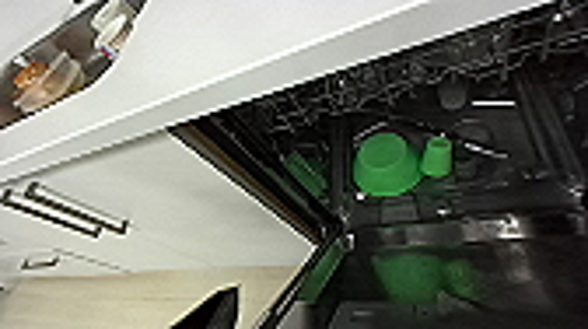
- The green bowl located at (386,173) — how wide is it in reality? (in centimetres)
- About 17.5 cm
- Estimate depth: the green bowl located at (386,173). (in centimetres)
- About 87.8 cm
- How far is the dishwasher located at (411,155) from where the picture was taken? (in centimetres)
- About 89.9 cm
